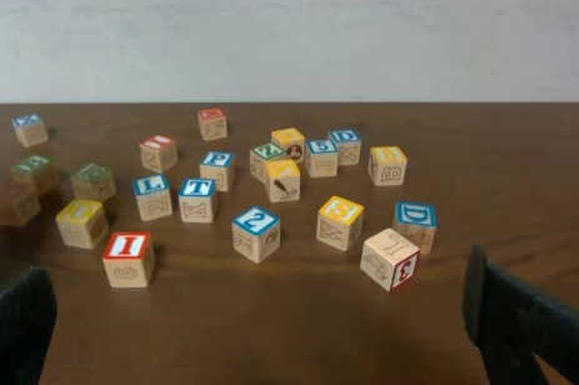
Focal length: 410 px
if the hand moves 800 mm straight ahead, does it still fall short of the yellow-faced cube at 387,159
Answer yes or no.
no
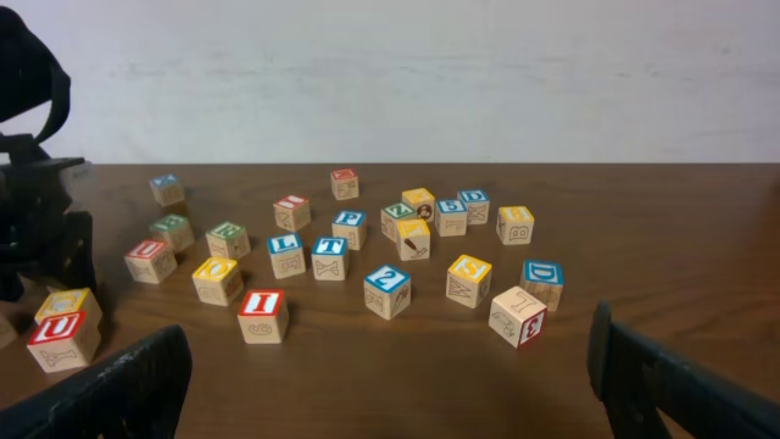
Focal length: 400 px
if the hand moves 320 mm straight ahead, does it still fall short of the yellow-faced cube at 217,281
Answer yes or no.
no
